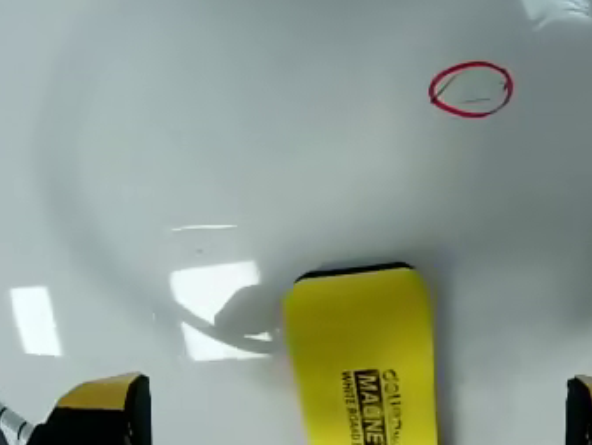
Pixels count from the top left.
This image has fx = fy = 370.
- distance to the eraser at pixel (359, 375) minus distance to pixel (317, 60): -2.9 centimeters.
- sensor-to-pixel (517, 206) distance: 13.0 centimeters.
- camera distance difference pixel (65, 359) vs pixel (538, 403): 4.4 centimeters.
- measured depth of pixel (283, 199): 14.7 centimeters.
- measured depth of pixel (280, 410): 14.9 centimeters.
